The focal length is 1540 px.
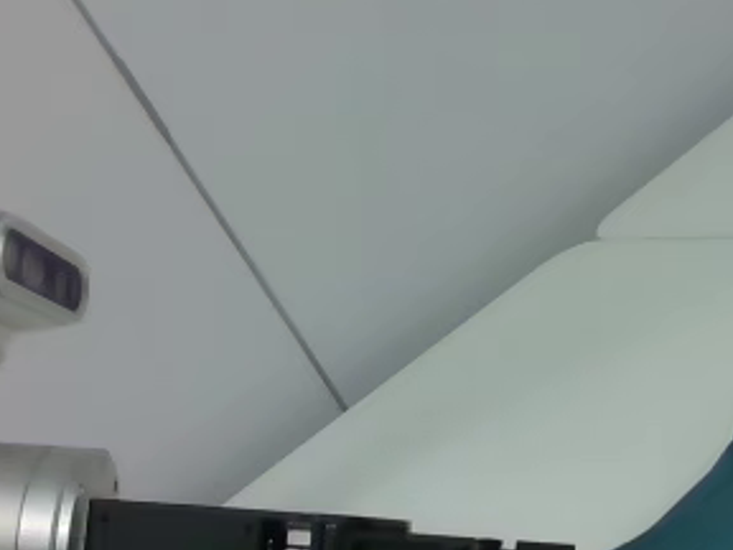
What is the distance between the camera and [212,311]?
2.937 feet

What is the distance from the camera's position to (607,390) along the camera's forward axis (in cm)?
70.2

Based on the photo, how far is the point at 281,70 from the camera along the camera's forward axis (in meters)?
0.90

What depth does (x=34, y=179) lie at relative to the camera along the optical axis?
0.85 metres

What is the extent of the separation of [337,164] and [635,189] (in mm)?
203

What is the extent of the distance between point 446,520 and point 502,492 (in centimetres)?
2.8

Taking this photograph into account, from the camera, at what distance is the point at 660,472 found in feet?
1.96

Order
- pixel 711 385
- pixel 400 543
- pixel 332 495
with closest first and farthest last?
pixel 400 543 → pixel 711 385 → pixel 332 495

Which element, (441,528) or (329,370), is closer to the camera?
(441,528)

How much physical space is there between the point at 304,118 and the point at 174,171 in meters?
0.08

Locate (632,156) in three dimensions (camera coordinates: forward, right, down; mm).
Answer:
(987, 171, -77)

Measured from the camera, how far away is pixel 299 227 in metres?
0.91

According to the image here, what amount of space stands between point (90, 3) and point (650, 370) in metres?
0.37

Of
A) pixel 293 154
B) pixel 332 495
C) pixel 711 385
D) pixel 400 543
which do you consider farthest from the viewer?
pixel 293 154

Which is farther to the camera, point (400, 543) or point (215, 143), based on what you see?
point (215, 143)

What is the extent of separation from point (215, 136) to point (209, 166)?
1.7 centimetres

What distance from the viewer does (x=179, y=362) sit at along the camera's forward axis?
0.89 metres

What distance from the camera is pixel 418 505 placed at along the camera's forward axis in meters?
0.71

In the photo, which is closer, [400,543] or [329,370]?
[400,543]

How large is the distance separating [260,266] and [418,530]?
0.26 metres

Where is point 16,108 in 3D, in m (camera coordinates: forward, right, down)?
(0.845, -0.183, -0.088)

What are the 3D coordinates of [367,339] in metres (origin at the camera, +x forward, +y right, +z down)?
(0.931, 0.001, 0.039)

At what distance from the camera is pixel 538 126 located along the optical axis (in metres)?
0.96
